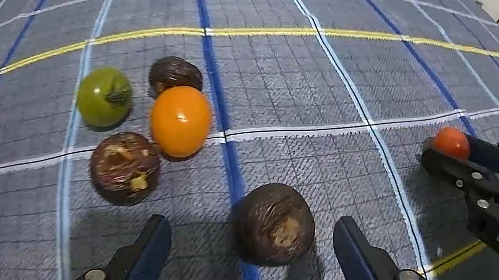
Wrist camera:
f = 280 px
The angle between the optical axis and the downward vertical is 34 deg.
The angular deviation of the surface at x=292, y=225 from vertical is 65 deg.
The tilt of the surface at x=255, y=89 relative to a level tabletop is 0 deg.
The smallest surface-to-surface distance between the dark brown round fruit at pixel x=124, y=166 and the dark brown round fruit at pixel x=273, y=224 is 1.7 inches.
